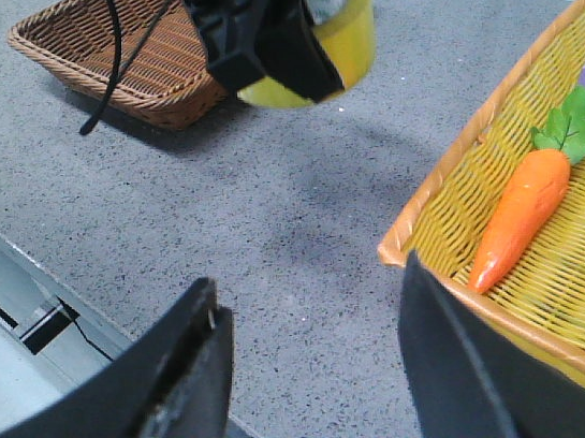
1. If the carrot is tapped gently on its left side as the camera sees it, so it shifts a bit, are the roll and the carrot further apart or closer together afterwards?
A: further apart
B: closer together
A
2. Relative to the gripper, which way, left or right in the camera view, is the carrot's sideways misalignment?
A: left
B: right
B
